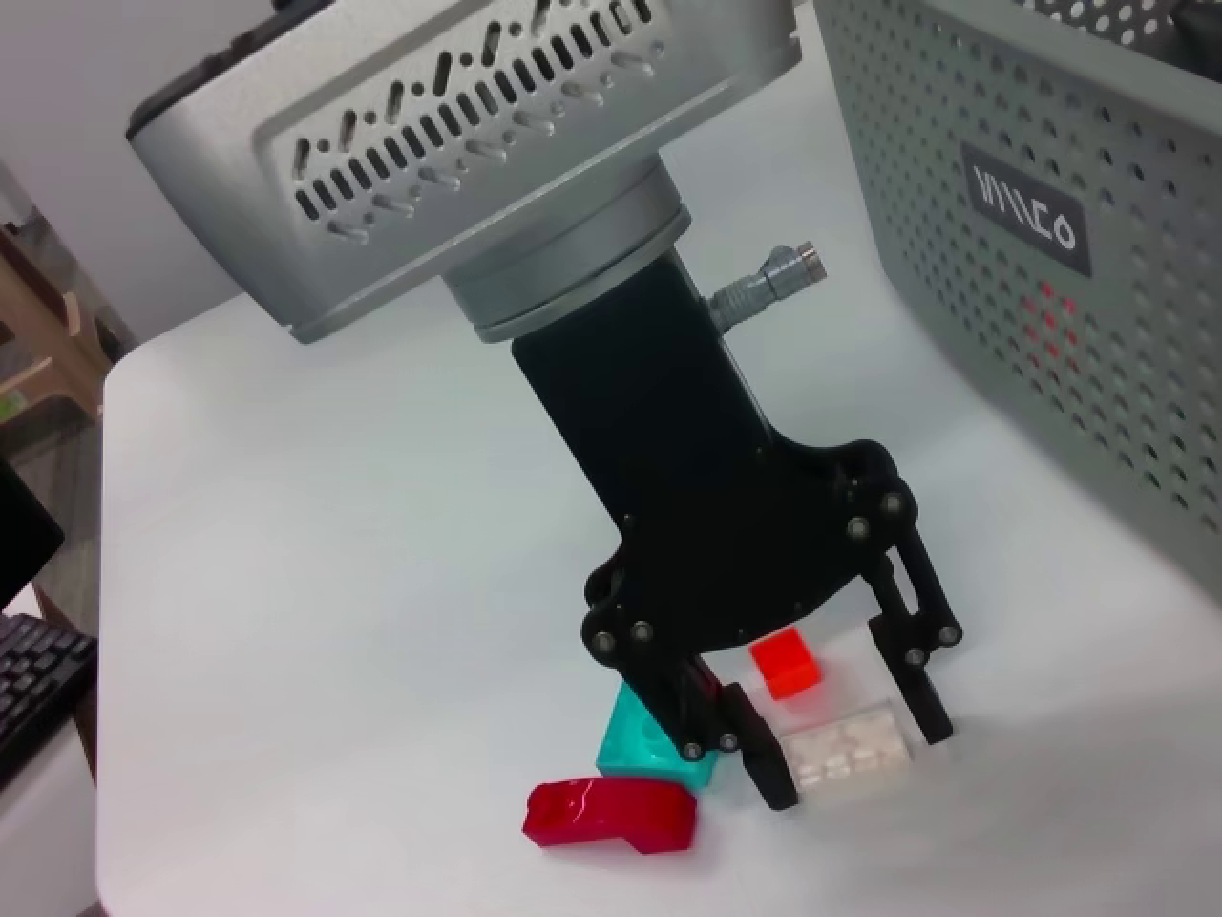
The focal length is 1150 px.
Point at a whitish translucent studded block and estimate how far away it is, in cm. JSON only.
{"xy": [844, 747], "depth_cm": 31.8}
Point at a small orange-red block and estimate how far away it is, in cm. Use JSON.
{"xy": [783, 661], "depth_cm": 33.3}
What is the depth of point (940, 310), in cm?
39.4
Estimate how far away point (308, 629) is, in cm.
43.8
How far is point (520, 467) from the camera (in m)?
0.463
